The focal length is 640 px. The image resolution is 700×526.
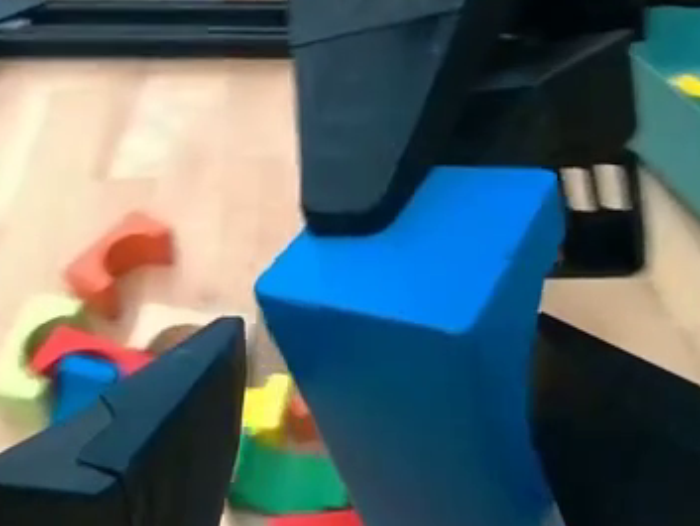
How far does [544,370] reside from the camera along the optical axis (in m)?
0.10

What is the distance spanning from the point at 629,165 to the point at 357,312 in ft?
0.40

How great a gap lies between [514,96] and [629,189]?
7.7cm

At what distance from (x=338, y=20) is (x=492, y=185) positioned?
3.8 centimetres

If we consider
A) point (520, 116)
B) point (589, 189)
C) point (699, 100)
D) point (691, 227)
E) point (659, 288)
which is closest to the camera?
point (520, 116)

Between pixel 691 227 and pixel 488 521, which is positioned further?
pixel 691 227

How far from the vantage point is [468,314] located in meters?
0.07

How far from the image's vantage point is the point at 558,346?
93 mm

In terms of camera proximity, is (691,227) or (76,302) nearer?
(76,302)

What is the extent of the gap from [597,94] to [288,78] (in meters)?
0.46

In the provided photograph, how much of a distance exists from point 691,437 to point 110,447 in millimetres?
58

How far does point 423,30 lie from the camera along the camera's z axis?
92 mm

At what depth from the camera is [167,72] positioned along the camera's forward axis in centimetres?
54.1

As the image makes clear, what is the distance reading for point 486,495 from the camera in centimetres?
9.6

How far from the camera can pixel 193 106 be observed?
51.5 cm

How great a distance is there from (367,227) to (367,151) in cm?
1.0

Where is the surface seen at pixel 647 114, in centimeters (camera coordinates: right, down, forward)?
(22.3, -11.2, 48.5)

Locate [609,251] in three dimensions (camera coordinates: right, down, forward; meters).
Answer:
(0.074, -0.004, 0.186)

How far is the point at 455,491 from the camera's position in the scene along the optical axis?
3.91 inches

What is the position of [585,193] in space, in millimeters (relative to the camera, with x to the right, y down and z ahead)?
(65, -19, 180)

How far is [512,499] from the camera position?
0.10 metres

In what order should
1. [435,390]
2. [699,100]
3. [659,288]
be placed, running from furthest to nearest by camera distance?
[699,100], [659,288], [435,390]
